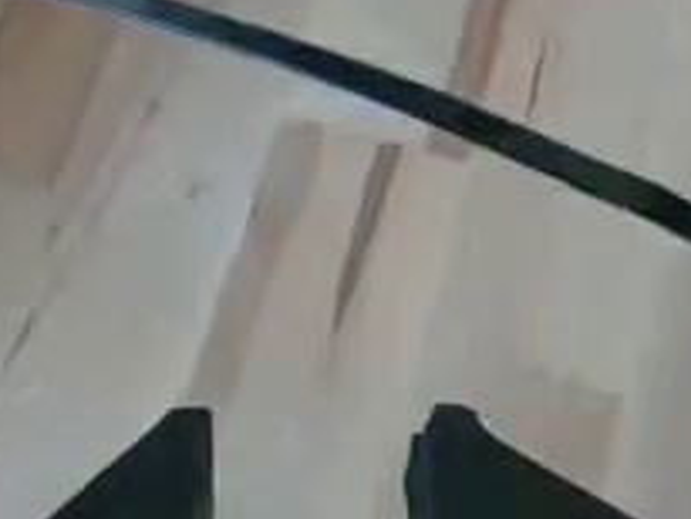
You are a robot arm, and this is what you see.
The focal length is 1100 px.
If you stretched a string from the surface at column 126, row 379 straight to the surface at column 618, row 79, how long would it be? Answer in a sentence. The actual distance between the surface at column 126, row 379 and the surface at column 618, row 79 is close to 13.3 centimetres.
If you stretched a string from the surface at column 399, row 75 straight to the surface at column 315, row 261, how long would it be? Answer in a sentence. The actual distance between the surface at column 399, row 75 and the surface at column 315, row 261 is close to 5.1 centimetres.
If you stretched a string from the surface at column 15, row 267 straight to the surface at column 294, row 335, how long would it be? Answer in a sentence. The actual distance between the surface at column 15, row 267 and the surface at column 294, row 335 is close to 6.4 centimetres.
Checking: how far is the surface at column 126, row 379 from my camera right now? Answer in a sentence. The depth of the surface at column 126, row 379 is 22.9 centimetres.
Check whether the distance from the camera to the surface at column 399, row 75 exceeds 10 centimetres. yes
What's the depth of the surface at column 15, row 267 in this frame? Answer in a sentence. The range from the camera to the surface at column 15, row 267 is 23.5 centimetres.
